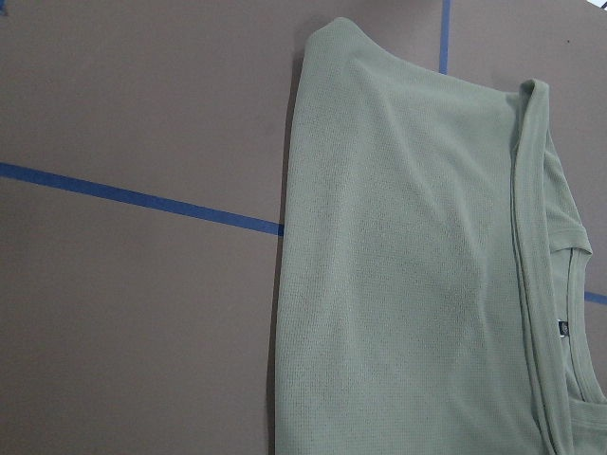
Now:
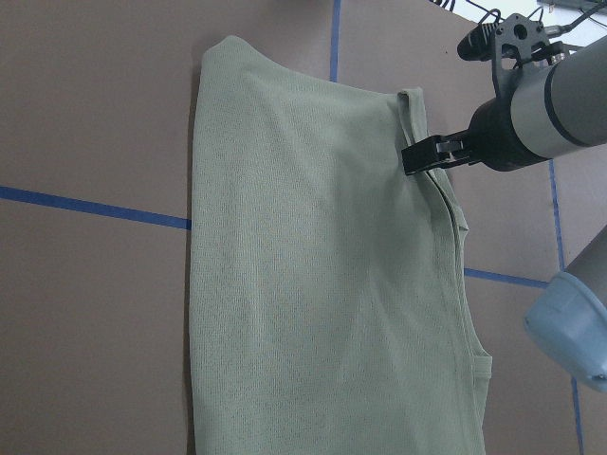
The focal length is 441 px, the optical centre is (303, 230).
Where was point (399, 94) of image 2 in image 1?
[523, 86]
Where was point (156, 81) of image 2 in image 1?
[256, 65]
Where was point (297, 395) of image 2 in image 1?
[388, 431]
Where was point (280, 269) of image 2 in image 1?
[377, 284]
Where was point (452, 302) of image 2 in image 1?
[569, 337]
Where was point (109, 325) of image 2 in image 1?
[192, 333]
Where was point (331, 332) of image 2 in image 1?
[430, 361]
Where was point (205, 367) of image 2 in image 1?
[290, 389]
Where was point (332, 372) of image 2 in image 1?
[429, 407]
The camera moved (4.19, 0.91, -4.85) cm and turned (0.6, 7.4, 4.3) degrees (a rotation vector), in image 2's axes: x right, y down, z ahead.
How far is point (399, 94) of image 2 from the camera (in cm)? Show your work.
Match in image 1: (523, 86)
Lens distortion: small
With the camera's turn undone = (523, 86) rotated by (-0.6, -7.4, -4.3) degrees = (445, 85)
Parallax in x = 445 - 399 = 46 px
Pixels from centre = 445 - 303 = 142 px
Depth = (focal length × move right - pixels from centre × move ahead) / parallax = (441 × 4.19 - 142 × (-4.85)) / 46 = (1847.79 - (-688.7)) / 46 = 2536.49 / 46 = 55.1 cm
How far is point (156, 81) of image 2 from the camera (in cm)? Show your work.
Match in image 1: (256, 65)
Lens distortion: small
With the camera's turn undone = (256, 65) rotated by (-0.6, -7.4, -4.3) degrees = (185, 73)
Parallax in x = 185 - 156 = 29 px
Pixels from centre = 185 - 303 = -118 px
Depth = (focal length × move right - pixels from centre × move ahead) / parallax = (441 × 4.19 - (-118) × (-4.85)) / 29 = (1847.79 - 572.3) / 29 = 1275.49 / 29 = 44.0 cm
